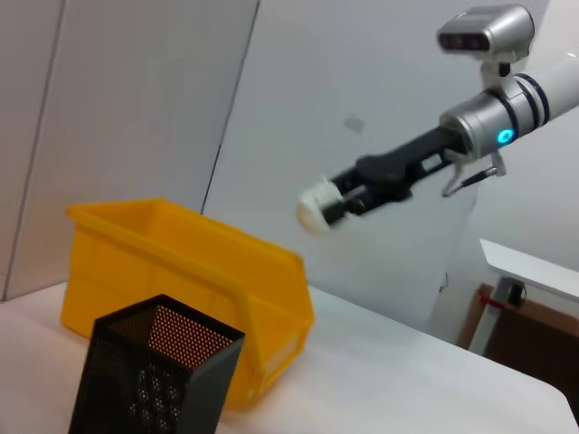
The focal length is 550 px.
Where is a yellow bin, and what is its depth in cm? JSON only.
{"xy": [139, 249], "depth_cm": 48.0}
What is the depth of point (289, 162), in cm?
87.0
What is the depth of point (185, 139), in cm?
77.6
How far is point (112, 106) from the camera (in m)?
0.59
